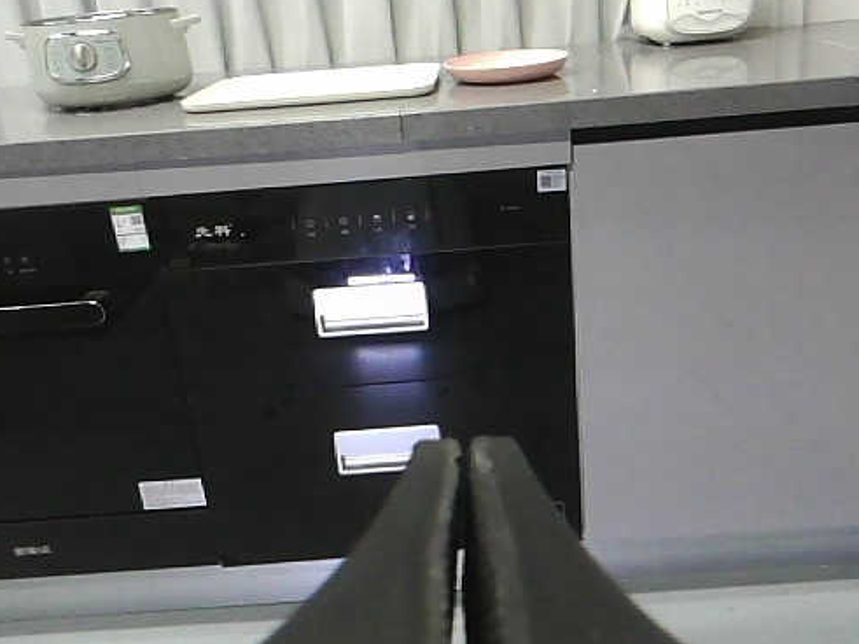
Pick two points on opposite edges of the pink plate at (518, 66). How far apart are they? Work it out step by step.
True span ~ 19.2 cm
Edges: (443, 66), (562, 66)
Apparent span = 562 - 443 = 119 px
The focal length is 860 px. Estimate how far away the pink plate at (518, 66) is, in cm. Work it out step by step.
Depth = focal length * true span / apparent span = 860 * 19.2 / 119 = 138.8 cm
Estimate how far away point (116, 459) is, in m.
1.361
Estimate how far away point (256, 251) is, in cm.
123.6
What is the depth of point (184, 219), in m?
1.219
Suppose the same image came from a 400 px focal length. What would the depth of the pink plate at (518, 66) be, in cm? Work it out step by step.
Depth = focal length * true span / apparent span = 400 * 19.2 / 119 = 64.5 cm
